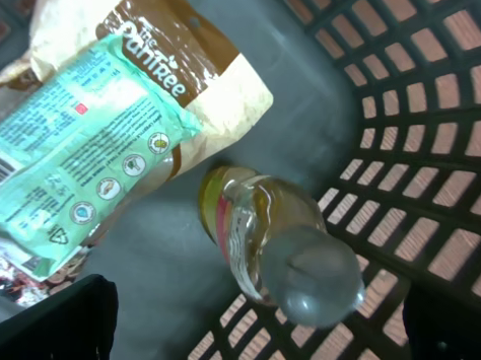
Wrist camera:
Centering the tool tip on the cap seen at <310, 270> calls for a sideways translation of 18 mm to the right.
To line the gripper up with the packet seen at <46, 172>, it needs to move 113 mm to the left.
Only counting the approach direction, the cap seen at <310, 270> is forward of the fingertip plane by 8 mm.
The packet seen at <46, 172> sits 177 mm from the camera.
